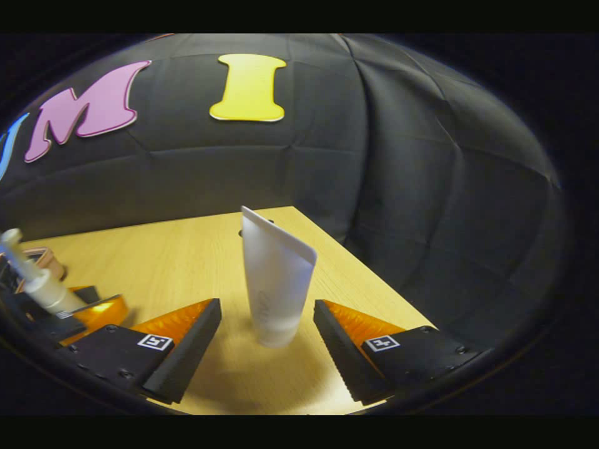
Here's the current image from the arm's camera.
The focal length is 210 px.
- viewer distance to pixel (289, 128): 425 millimetres
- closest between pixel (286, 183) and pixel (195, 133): Pixel (195, 133)
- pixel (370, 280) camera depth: 267 millimetres
